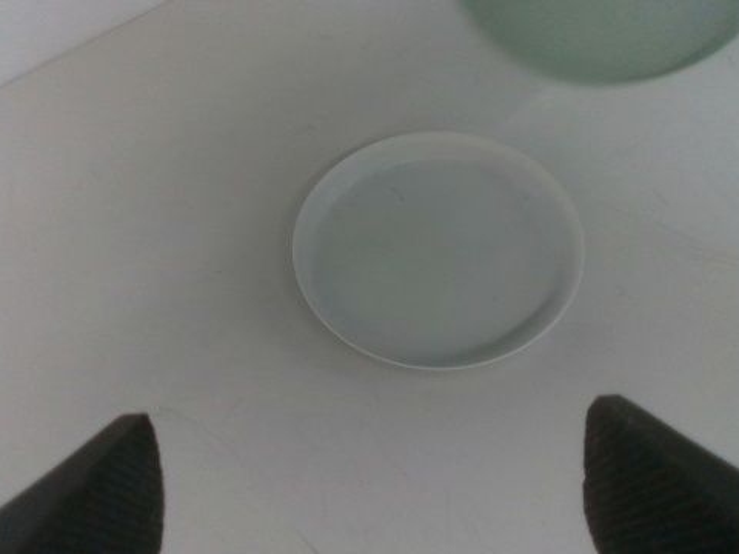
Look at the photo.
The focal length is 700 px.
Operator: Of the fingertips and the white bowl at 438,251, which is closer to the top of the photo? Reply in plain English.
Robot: The white bowl at 438,251 is closer to the top edge than the fingertips.
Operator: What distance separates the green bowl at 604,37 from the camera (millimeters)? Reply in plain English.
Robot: The green bowl at 604,37 sits about 384 mm away.
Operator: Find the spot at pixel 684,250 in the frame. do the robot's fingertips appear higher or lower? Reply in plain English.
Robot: The robot's fingertips are lower in the frame.
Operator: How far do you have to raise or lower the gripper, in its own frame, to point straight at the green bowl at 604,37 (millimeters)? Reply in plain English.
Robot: Nudge it 58 mm up.
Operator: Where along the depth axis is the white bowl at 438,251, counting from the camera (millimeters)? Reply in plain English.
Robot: Its depth is about 464 mm.
